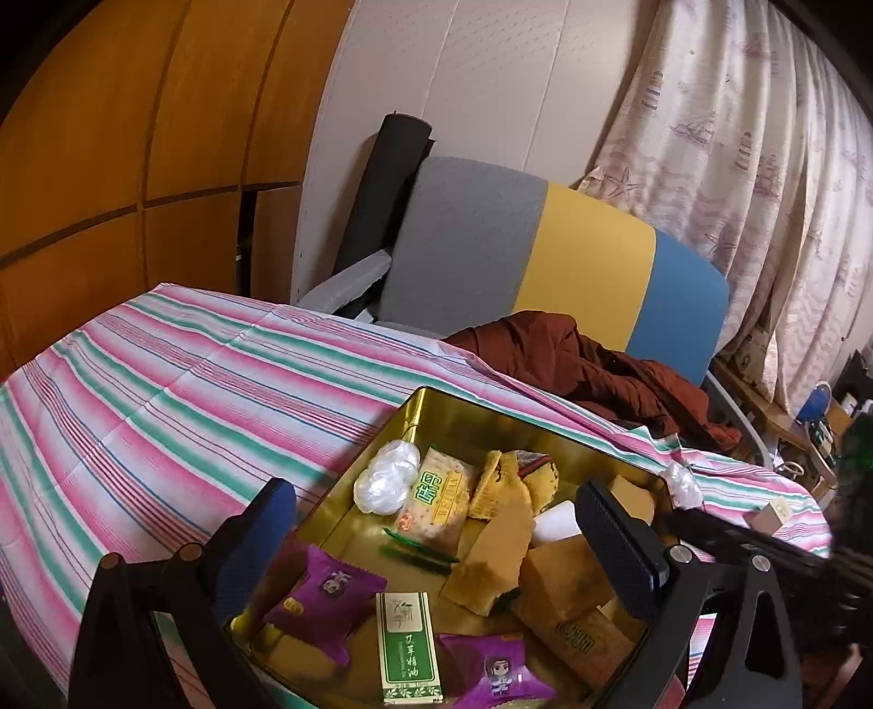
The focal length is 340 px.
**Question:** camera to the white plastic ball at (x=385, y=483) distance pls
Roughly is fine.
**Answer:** The white plastic ball at (x=385, y=483) sits about 24 cm away.

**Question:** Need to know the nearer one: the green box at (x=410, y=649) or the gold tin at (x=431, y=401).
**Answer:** The green box is closest.

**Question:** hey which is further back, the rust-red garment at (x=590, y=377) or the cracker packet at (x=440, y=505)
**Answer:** I'd go with the rust-red garment.

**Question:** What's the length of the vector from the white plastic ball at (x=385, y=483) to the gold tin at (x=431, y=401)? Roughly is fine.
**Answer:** roughly 11 cm

